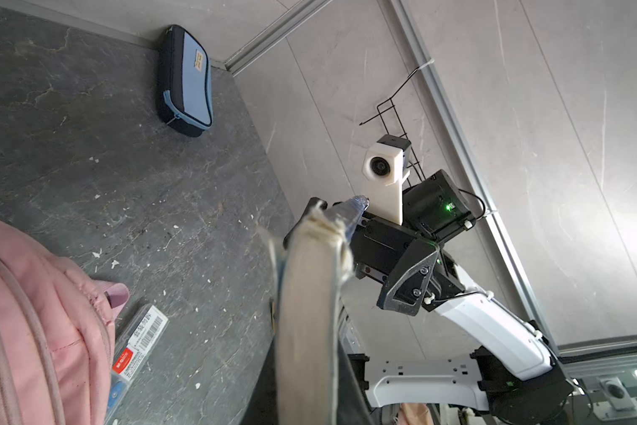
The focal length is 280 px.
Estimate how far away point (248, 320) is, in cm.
53.6
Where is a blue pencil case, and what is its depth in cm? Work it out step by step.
Pixel: (188, 81)
Opposite edges: (181, 26), (185, 134)
Apparent span = √((185 - 181)² + (134 - 26)²) = 108 px
Physical span ≈ 23.5 cm
Depth = focal length × physical span / apparent span = 280 × 23.5 / 108 = 60.9 cm
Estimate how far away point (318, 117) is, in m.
0.815
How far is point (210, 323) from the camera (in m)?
0.465
